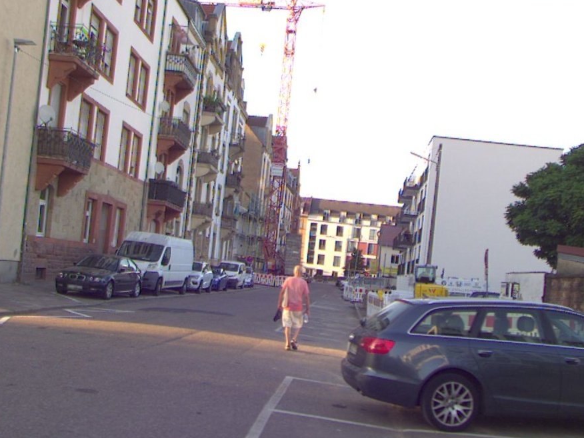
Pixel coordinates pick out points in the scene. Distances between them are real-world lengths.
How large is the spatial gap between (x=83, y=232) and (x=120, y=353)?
18835 mm

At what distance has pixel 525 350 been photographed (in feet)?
23.6

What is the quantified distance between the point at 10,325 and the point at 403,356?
811cm

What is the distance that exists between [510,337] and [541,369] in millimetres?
1079

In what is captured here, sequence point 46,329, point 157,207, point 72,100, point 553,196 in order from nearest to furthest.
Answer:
point 46,329 < point 553,196 < point 72,100 < point 157,207

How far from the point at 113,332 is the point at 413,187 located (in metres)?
60.9

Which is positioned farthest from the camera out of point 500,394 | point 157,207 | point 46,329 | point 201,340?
point 157,207

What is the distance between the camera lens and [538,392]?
23.5 ft

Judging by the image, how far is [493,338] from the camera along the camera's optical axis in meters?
8.79

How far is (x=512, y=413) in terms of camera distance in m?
7.15

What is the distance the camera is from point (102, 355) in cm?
949

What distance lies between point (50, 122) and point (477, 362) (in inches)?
766

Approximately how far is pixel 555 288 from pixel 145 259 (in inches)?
601

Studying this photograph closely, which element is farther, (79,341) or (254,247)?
(254,247)

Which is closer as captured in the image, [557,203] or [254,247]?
[557,203]

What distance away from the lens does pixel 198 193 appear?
46.9 metres

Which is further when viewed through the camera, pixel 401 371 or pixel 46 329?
pixel 46 329

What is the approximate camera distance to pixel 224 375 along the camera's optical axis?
9181 mm

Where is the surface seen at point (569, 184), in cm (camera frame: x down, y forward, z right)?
(-102, 2091, 873)

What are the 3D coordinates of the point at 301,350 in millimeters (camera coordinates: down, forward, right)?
(2638, 13526, 202)

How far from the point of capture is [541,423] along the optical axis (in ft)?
26.0

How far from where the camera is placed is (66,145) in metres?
23.2

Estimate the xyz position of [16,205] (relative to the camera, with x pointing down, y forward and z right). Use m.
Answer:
(-0.42, 21.99, -9.20)
